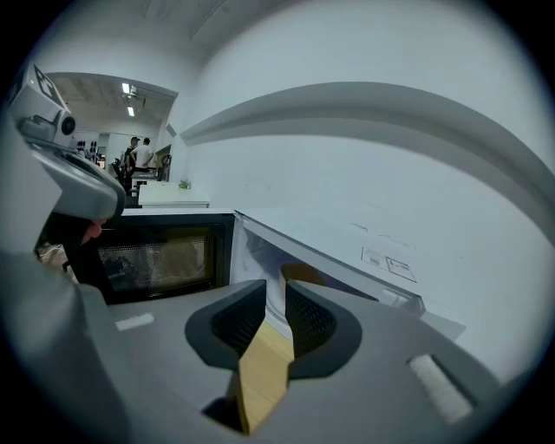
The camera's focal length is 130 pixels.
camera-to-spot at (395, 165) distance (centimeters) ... 37.4
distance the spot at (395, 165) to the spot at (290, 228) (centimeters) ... 49.0
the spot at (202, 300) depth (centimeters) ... 6.3
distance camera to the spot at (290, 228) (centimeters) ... 24.8
